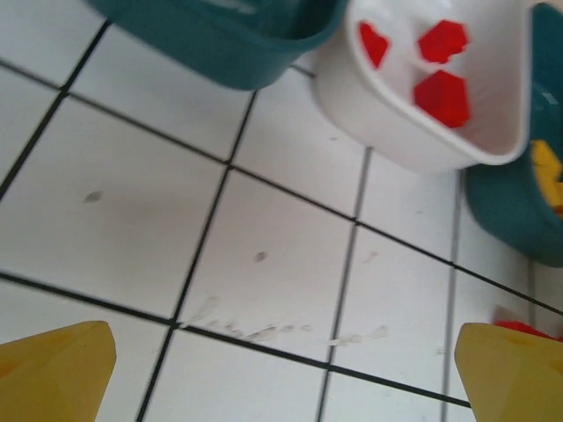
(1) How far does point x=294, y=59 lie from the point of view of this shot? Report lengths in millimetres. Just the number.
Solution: 206
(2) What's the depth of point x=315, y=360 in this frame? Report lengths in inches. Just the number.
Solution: 8.4
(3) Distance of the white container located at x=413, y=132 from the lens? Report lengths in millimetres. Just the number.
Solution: 230
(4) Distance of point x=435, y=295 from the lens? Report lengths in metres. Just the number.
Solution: 0.267
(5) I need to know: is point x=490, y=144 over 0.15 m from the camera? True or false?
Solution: True
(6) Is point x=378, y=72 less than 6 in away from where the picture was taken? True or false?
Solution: False
